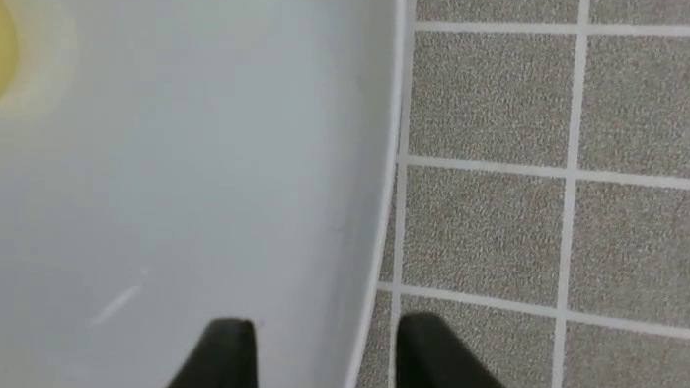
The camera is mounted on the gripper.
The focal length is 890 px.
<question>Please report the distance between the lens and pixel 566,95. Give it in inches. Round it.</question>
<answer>~10 inches</answer>
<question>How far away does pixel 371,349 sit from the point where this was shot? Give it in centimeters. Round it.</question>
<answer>~29 centimeters</answer>
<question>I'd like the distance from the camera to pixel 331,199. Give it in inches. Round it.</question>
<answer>~11 inches</answer>
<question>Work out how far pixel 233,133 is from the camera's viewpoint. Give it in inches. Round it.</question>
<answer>~12 inches</answer>
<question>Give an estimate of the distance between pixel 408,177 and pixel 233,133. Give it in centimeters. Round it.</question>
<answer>~6 centimeters</answer>
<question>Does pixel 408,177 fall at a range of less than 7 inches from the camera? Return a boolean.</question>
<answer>False</answer>
